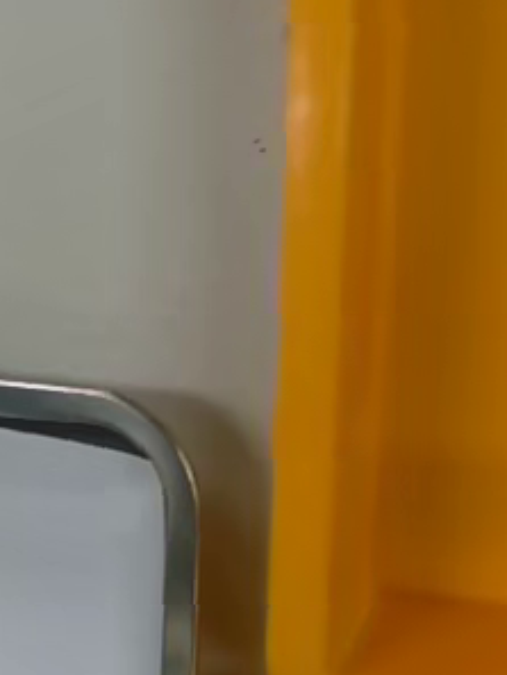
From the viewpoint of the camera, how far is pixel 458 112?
0.277m

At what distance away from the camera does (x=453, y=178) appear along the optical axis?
0.279m

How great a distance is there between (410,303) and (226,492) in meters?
0.093

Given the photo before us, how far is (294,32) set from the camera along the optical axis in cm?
22.4

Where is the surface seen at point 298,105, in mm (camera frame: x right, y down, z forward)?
(11, -55, 226)

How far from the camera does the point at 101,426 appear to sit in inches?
11.70

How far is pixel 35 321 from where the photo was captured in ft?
1.073

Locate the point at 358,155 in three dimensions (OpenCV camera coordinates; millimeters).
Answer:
(26, -44, 228)

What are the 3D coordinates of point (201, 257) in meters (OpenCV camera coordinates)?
(-0.017, -0.026, 0.308)

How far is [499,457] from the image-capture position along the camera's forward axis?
28.4cm

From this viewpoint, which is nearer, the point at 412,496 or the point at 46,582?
the point at 412,496

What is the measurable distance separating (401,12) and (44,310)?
0.503 ft

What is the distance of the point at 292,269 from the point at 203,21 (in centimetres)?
10.9

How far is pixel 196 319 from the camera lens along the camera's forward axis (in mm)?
311

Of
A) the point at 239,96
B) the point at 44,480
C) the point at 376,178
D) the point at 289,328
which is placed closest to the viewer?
the point at 289,328

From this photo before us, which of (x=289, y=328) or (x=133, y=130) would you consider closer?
(x=289, y=328)

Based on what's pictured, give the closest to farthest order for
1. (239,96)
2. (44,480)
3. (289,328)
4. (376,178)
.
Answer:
(289,328), (376,178), (239,96), (44,480)

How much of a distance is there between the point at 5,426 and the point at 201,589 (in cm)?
9.2

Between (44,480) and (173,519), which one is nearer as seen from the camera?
(173,519)

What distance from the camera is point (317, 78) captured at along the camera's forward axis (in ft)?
0.734

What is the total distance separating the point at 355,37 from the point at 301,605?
14.6 centimetres

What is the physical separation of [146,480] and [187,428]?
0.075ft

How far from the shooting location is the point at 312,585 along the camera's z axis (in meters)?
0.238
